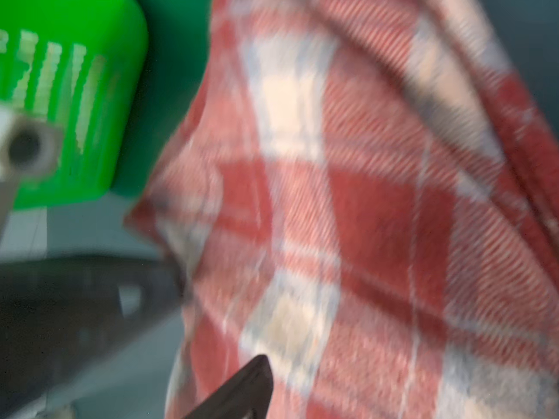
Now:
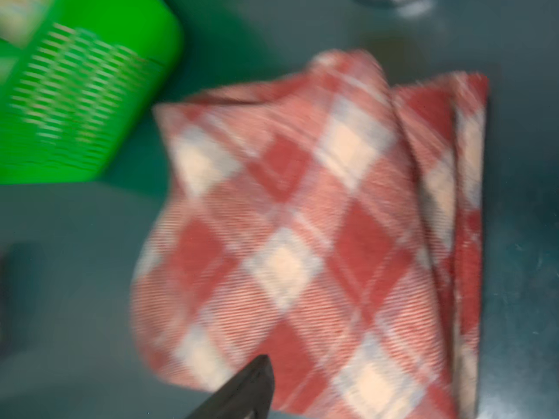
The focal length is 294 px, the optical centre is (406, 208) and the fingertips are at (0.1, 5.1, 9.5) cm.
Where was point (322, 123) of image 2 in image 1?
[249, 105]
